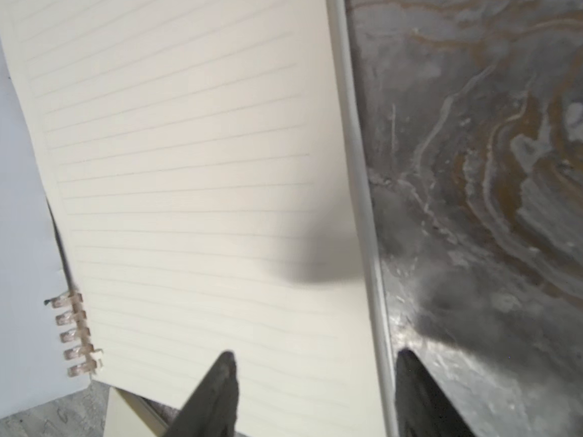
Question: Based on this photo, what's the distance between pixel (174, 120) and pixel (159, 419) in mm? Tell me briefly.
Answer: approx 156 mm

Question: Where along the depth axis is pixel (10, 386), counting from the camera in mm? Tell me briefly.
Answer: 206 mm from the camera.

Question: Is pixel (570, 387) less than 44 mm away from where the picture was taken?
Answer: no

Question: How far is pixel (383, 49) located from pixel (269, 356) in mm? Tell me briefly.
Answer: Around 115 mm, point to point.

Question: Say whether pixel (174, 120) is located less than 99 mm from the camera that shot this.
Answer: no

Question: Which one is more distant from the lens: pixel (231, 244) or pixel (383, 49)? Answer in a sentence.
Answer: The more distant is pixel (231, 244).

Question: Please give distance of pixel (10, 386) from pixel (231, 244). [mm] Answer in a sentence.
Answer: The distance is about 163 mm.

